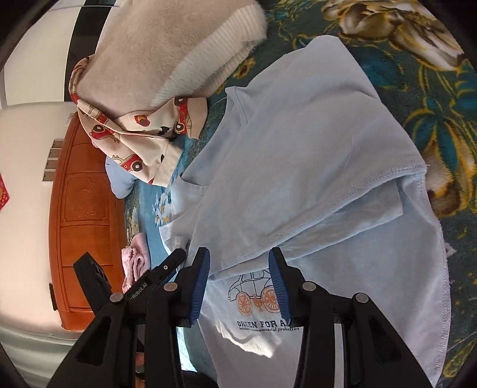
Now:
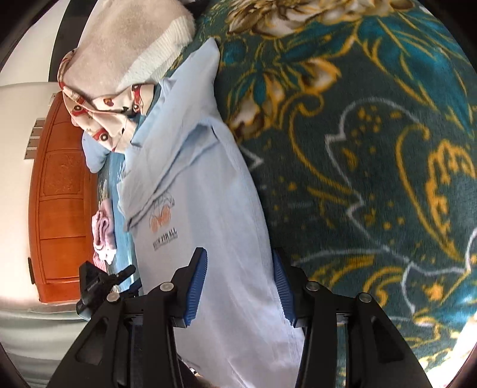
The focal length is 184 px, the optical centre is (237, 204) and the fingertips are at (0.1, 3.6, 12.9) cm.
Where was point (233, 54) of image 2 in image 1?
[378, 70]
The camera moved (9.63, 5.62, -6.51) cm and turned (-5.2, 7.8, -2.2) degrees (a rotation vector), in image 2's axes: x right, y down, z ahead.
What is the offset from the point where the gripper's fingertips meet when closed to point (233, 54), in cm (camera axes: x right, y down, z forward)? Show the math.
Match in image 1: (378, 70)
Lens distortion: too large to triangulate
Depth ≈ 14.0 cm
Right of the camera ≈ -0.4 cm
Down from the camera ≈ -15.3 cm
Offset = (right, down, depth) − fingertips = (-0.4, -15.3, 14.0) − (0.1, 3.6, 12.9) = (-0.5, -18.9, 1.1) cm
Between the fingers? no
